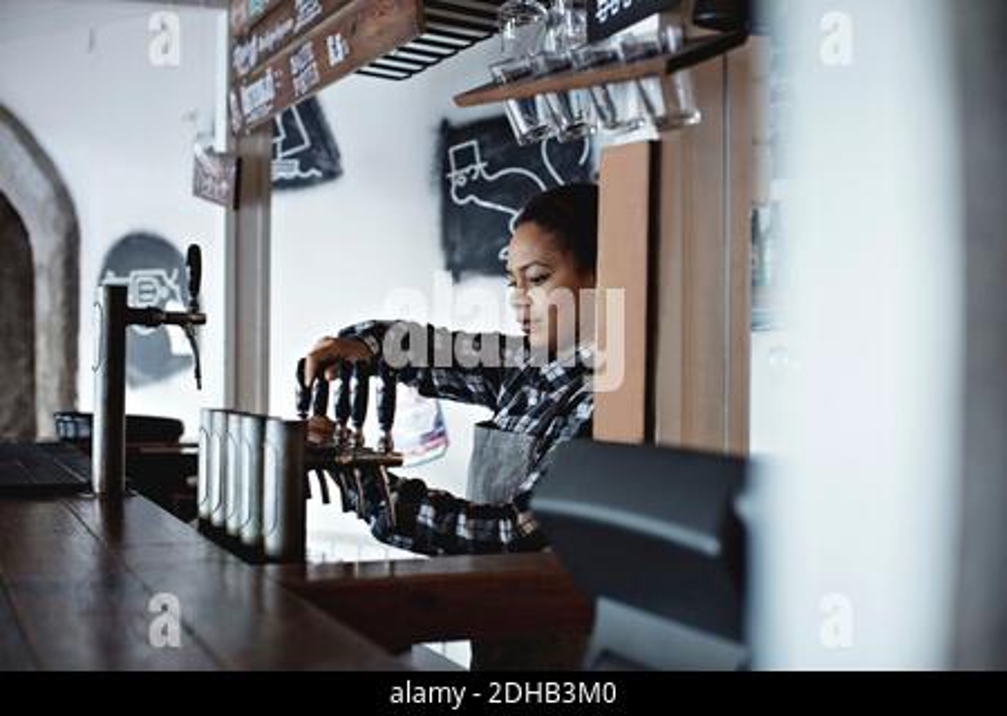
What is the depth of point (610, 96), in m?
1.58
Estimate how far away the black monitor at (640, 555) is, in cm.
103.3
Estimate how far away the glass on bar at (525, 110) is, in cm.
174.5
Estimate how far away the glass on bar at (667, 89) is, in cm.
151.5
